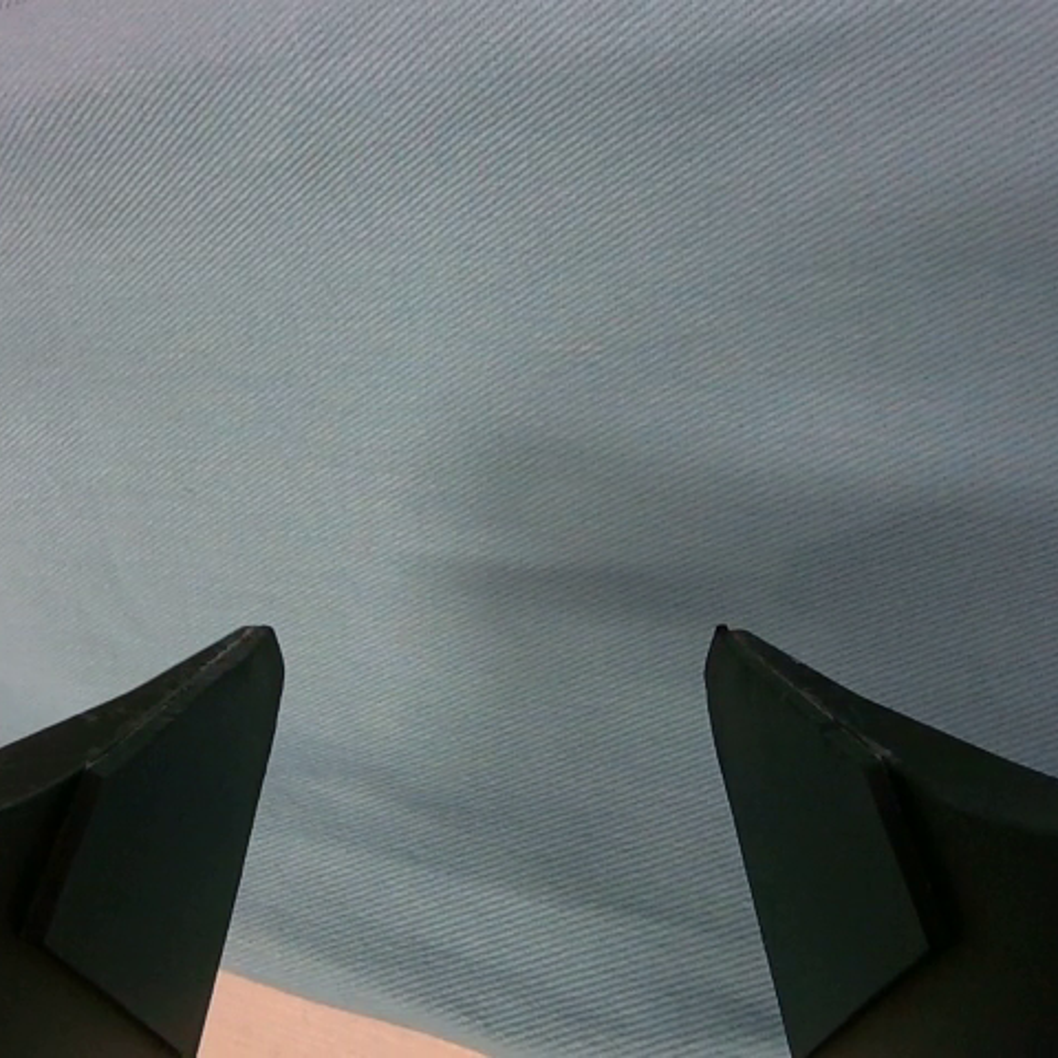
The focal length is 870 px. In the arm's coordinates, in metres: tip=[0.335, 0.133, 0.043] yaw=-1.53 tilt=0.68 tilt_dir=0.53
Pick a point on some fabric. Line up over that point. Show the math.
Fabric: at (483, 347)
Going straight down, the gripper lands at: (554, 580)
Error right in the picture ≈ -0.014 m
Error up in the picture ≈ 0.048 m
Picture right, in the arm's axes = (cos(yaw), sin(yaw)) = (cos(-1.53), sin(-1.53)) = (0.041, -0.999)
Picture up, in the arm's axes = (-sin(yaw), cos(yaw)) = (0.999, 0.041)
Move = error right × picture right + error up × picture up = -0.014 × (0.041, -0.999) + 0.048 × (0.999, 0.041) = (0.047, 0.016) m
Goal = tip + move = (0.335, 0.133) + (0.047, 0.016) = (0.382, 0.149) m
Distance to move = √(0.047² + 0.016²) = 0.050 m
Lined up before moving (within 0.02 m)? 0.050 ≥ 0.02, so no
